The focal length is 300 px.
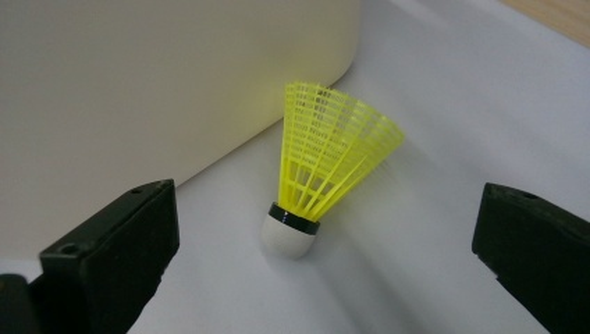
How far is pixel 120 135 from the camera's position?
0.410 ft

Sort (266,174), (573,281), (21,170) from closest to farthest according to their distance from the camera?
(573,281)
(21,170)
(266,174)

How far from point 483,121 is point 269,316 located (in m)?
0.160

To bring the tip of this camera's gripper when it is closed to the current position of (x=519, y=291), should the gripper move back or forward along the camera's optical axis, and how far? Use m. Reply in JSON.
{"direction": "back", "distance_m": 0.035}

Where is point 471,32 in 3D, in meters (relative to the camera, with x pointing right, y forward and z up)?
(0.119, 0.201, 0.091)

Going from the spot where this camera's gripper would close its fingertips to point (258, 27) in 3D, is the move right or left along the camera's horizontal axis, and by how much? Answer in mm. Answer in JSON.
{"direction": "left", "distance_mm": 23}

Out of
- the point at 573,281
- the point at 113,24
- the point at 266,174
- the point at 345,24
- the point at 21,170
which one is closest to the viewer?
the point at 573,281

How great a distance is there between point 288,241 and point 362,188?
0.168 ft

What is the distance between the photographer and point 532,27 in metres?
0.195

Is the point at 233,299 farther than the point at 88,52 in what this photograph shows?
Yes

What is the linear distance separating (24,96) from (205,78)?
2.33 inches

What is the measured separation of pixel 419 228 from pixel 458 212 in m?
0.022

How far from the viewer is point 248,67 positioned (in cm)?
13.5

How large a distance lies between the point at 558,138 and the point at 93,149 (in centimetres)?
22.9

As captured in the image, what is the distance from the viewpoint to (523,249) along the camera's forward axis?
0.248 ft

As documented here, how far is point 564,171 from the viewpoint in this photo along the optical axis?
154 mm

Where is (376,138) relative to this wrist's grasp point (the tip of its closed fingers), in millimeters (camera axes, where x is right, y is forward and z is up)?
(30, 31, 22)

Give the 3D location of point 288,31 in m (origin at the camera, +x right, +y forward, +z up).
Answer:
(-0.002, 0.133, 0.060)

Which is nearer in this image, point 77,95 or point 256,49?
point 77,95

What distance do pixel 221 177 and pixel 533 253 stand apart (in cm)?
15.6

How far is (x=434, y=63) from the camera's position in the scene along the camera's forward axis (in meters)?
0.196

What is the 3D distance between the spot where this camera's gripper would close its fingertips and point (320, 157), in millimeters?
37

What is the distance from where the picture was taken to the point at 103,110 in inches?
4.38

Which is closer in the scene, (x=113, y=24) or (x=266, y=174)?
(x=113, y=24)

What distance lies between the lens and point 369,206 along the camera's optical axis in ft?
0.540

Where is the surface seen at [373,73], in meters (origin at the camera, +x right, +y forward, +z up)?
(0.053, 0.201, 0.063)

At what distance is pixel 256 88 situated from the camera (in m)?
0.149
